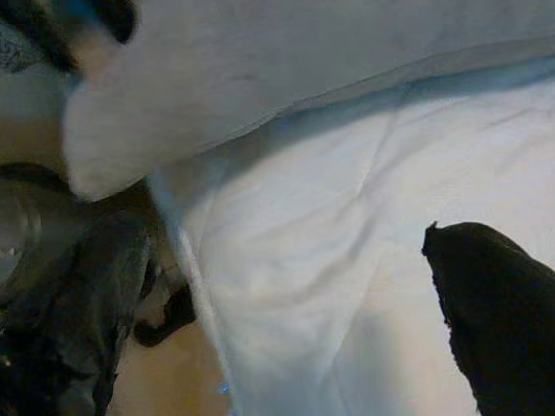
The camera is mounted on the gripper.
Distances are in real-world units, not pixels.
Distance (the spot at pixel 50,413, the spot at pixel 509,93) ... 28 cm.
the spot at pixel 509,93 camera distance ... 26 cm.
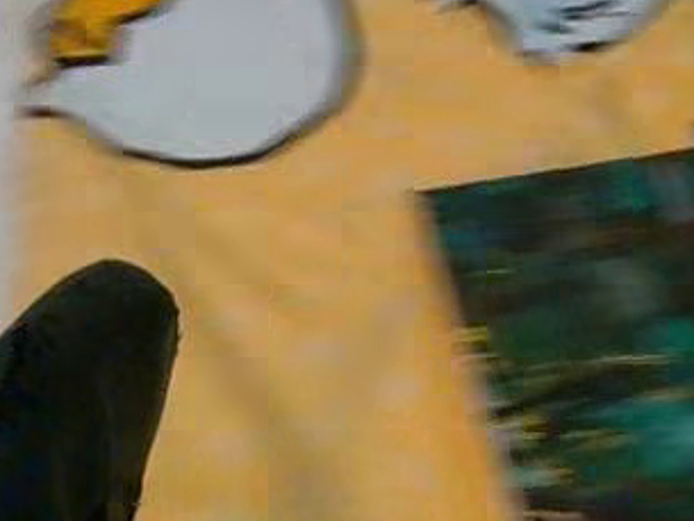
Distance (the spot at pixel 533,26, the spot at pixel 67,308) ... 32 cm.
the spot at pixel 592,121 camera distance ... 32 cm.
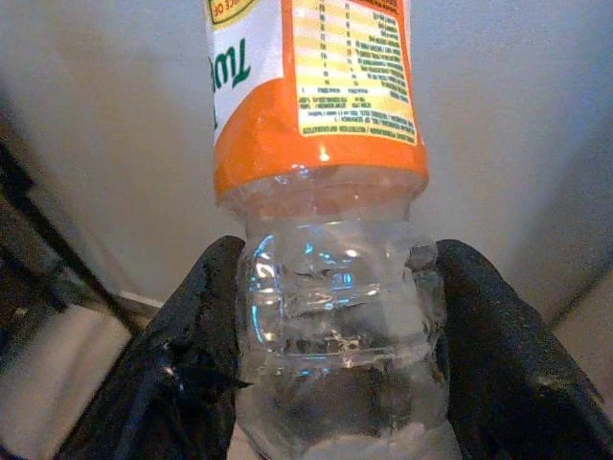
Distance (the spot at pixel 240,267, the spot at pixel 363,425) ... 4 cm.
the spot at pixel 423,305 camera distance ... 8 cm.
